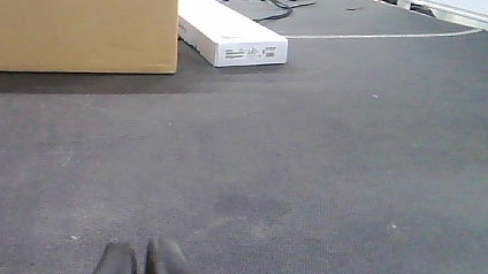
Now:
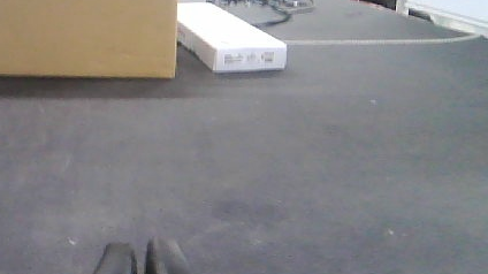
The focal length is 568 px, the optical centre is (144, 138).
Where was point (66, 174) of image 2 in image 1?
[67, 169]
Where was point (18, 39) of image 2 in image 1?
[19, 35]
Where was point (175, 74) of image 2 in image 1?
[176, 69]
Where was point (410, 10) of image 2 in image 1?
[411, 5]
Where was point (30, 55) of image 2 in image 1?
[31, 51]
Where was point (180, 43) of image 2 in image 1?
[180, 37]
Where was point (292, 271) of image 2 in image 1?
[295, 265]
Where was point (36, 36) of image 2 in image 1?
[36, 31]
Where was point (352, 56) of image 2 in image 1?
[354, 51]
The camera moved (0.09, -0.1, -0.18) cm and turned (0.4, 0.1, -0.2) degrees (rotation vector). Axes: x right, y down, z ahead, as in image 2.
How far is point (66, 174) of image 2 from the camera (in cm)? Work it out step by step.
Same point in image 1: (67, 169)
Lens distortion: small
Without the rotation = (67, 169) rotated by (-0.4, -0.1, 0.2) degrees = (66, 173)
Disparity in y = 173 - 174 = -1 px, too small to triangulate
Depth ≈ 61.5 cm
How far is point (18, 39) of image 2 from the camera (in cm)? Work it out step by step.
Same point in image 1: (19, 35)
Lens distortion: small
Without the rotation = (19, 35) rotated by (-0.4, -0.1, 0.2) degrees = (18, 39)
Disparity in x = 18 - 18 = 0 px, too small to triangulate
Depth ≈ 96.6 cm
